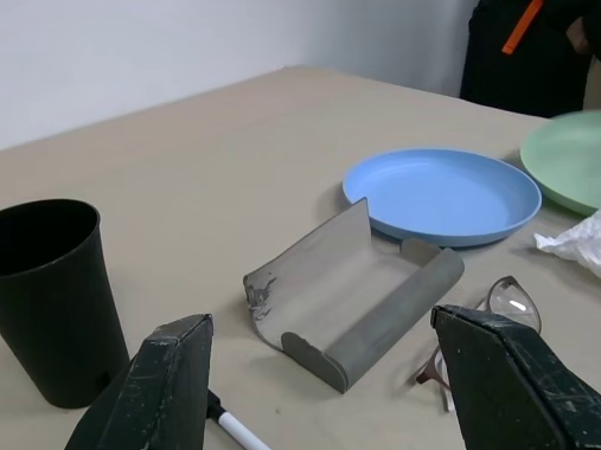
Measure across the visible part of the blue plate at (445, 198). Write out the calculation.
True size ≈ 17.7 cm
Opposite edges: (346, 198), (541, 198)
Size in the image = 541 − 346 = 195 px
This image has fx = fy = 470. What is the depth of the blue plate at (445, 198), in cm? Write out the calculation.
Depth = focal length × true size ÷ size in the image = 470 × 17.7 ÷ 195 = 42.7 cm
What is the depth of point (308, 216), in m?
0.45
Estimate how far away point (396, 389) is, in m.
0.29
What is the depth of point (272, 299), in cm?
33.0
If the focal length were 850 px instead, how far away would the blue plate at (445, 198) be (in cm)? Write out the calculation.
Depth = focal length × true size ÷ size in the image = 850 × 17.7 ÷ 195 = 77.2 cm
